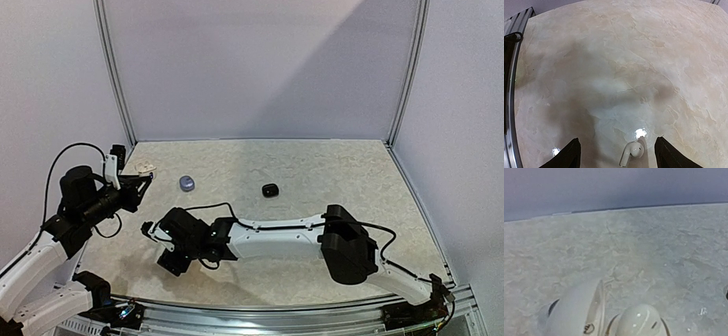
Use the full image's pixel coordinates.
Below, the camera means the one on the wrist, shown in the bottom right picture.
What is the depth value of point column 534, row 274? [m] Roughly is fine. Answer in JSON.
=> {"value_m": 0.44}
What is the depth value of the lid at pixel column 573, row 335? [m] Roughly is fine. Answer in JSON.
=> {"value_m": 0.09}
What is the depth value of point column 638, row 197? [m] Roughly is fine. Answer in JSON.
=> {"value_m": 0.66}
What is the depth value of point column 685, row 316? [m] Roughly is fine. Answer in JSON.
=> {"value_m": 0.41}
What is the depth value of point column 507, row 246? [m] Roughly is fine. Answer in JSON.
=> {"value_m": 0.49}
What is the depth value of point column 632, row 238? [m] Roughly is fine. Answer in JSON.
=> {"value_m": 0.55}
